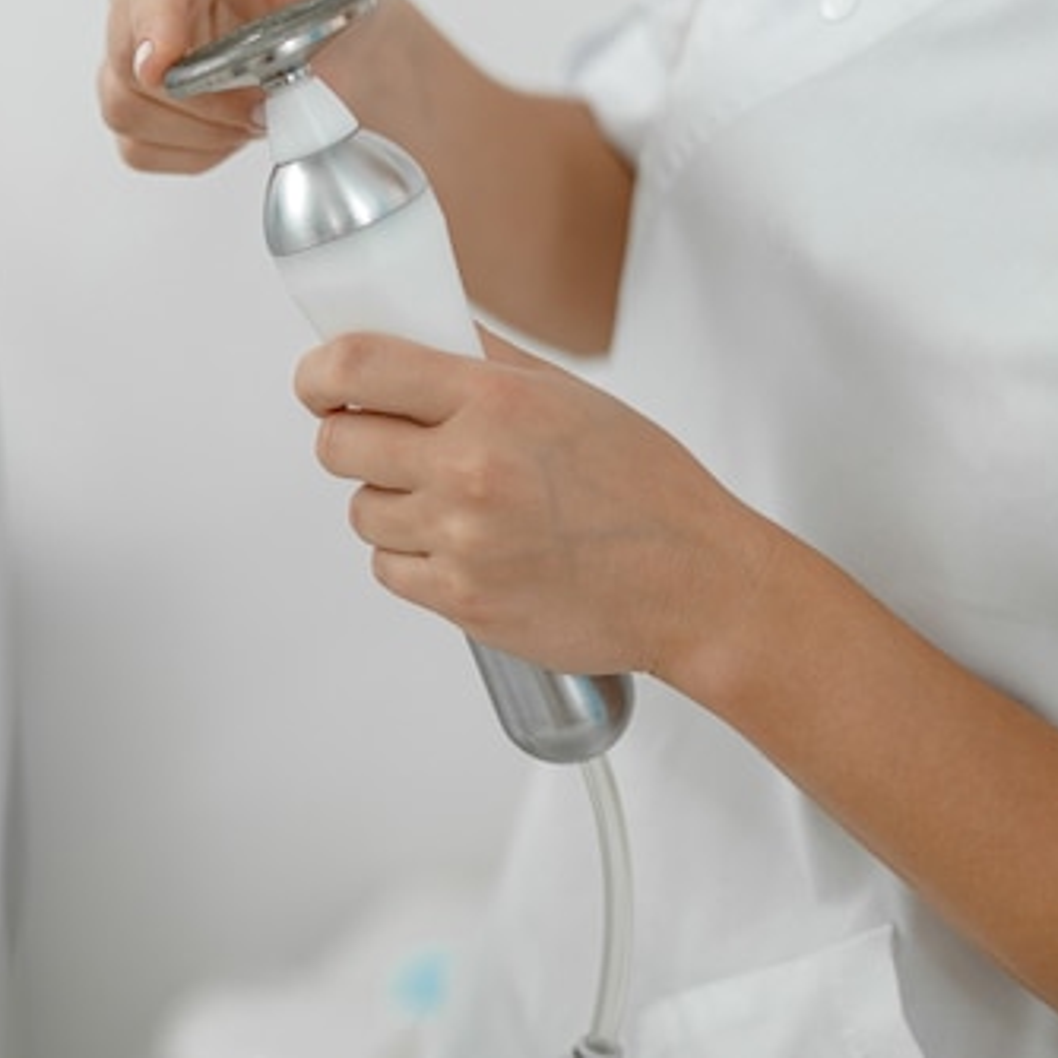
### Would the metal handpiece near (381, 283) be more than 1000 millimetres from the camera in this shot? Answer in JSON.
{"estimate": false}

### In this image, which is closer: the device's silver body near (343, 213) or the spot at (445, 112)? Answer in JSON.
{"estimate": "device's silver body near (343, 213)"}

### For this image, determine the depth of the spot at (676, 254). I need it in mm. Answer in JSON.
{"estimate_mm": 1131}

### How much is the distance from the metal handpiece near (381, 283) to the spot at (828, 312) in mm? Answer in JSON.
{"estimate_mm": 249}

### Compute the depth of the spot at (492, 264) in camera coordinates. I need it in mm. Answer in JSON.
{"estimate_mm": 1177}

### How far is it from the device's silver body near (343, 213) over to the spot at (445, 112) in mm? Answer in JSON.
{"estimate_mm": 291}

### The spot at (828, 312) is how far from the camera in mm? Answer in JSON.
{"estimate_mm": 1049}

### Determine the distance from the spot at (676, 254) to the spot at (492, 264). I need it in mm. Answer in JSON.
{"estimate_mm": 75}

